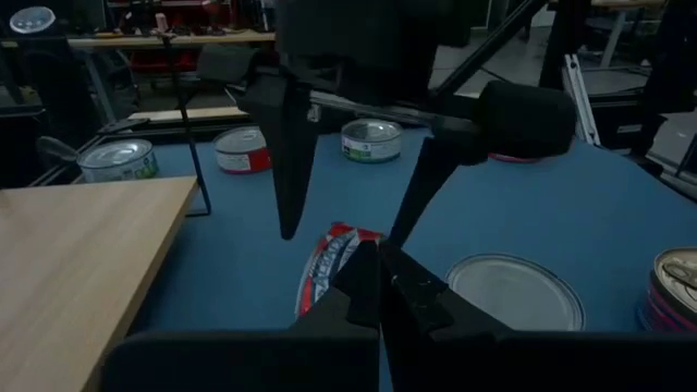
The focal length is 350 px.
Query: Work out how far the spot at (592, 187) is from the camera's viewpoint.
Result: about 40.9 cm
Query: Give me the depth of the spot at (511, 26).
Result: about 52.0 cm
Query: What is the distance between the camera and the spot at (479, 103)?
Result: about 15.9 cm
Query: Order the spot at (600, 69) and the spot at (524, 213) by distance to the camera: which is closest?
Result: the spot at (524, 213)
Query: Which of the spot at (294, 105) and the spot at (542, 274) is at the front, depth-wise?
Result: the spot at (294, 105)
